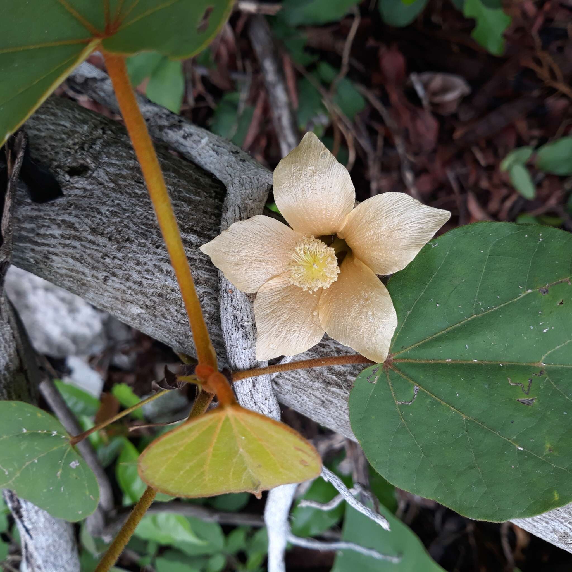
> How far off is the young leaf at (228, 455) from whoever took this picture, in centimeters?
23.2 cm
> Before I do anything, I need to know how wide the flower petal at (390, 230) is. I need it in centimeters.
2.8 cm
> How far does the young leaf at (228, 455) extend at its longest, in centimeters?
6.1 cm
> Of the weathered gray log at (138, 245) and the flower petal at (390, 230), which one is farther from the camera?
the weathered gray log
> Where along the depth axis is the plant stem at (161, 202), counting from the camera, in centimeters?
23.2 cm
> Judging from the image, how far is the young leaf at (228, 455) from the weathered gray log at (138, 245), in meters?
0.104 m
